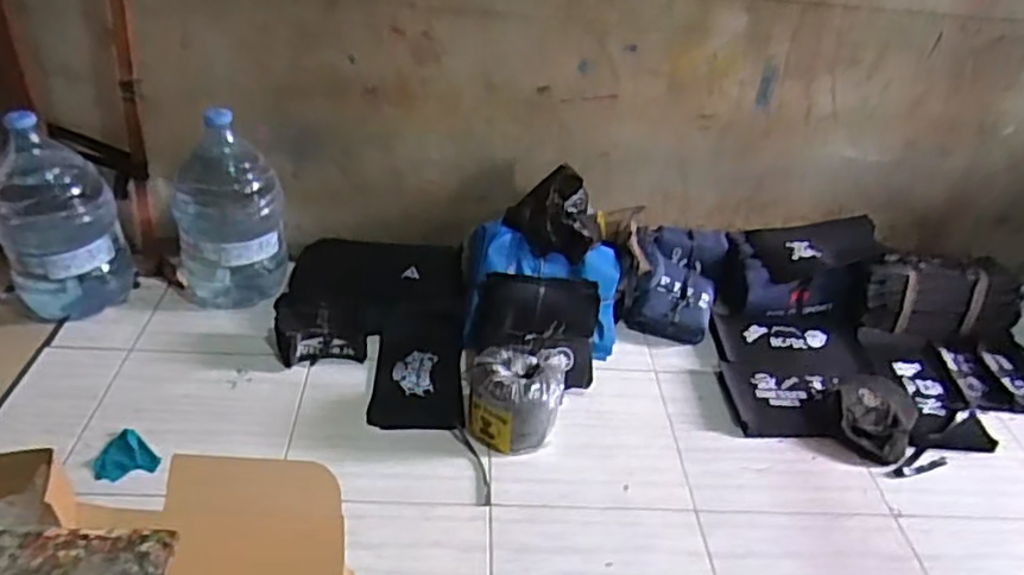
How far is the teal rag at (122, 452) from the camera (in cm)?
139.0
